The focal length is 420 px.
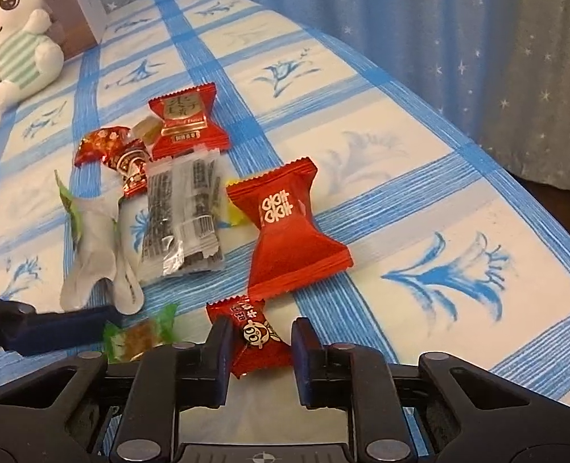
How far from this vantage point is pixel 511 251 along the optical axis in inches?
7.13

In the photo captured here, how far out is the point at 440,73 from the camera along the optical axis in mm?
883

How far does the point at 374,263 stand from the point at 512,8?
934 mm

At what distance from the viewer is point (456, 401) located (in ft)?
0.23

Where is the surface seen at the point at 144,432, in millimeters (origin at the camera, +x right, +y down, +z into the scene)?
(-22, 32, 60)

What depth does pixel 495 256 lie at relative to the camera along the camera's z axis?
182mm

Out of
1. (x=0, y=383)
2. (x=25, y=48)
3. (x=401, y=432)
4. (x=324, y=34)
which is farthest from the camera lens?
(x=25, y=48)

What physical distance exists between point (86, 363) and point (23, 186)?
30.3cm

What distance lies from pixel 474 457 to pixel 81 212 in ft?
0.76

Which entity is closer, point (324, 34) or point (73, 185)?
point (73, 185)

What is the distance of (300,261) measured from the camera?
0.608 ft

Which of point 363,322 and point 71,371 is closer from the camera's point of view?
point 71,371

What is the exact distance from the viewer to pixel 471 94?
0.94m

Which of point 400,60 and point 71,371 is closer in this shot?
point 71,371

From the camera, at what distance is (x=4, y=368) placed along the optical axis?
0.654ft

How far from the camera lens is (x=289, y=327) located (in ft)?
0.60

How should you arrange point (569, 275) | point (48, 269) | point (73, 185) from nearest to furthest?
point (569, 275) < point (48, 269) < point (73, 185)

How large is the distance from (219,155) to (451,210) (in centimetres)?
14.2

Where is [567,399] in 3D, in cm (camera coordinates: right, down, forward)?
(11.2, 6.5, 13.1)

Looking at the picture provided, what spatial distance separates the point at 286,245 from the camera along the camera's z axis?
0.19 metres

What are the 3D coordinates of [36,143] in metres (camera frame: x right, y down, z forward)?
(-0.241, -0.085, 0.357)

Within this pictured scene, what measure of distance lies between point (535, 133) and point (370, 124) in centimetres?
102.9

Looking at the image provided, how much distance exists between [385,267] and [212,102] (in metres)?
0.19
